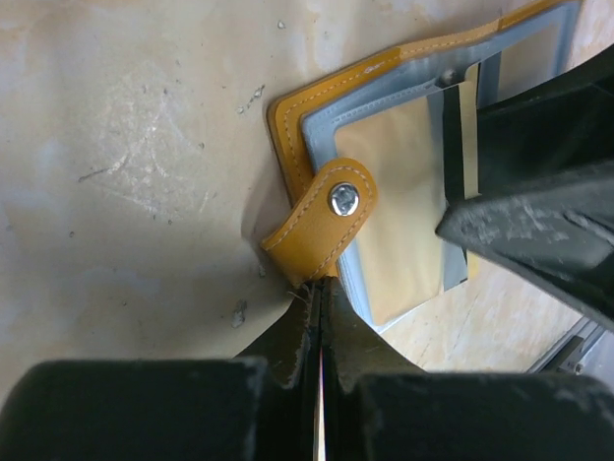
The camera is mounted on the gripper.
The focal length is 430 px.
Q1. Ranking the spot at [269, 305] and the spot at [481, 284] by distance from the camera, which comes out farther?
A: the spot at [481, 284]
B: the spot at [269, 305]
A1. A

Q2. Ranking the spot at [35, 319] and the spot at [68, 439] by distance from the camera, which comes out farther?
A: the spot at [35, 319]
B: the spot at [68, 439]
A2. A

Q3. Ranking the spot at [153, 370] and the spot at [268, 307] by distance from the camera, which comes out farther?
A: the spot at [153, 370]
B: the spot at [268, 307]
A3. B

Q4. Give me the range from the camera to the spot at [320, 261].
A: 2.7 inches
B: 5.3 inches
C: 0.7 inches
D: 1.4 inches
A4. B

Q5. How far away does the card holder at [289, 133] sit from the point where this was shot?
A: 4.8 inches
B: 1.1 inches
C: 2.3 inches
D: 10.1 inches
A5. A

